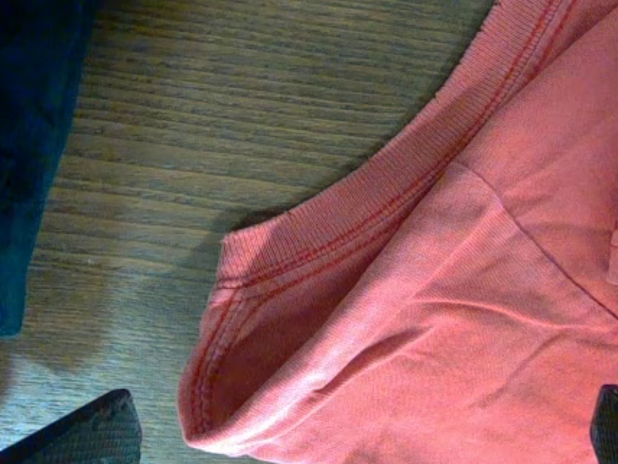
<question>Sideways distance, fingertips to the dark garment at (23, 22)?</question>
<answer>8.2 cm left</answer>
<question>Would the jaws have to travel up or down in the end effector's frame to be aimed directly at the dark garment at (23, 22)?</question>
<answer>Up</answer>
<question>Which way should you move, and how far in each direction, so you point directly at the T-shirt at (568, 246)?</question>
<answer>7.0 cm right / 0.0 cm up</answer>
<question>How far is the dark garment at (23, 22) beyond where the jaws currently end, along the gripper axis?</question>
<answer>About 5.2 cm</answer>
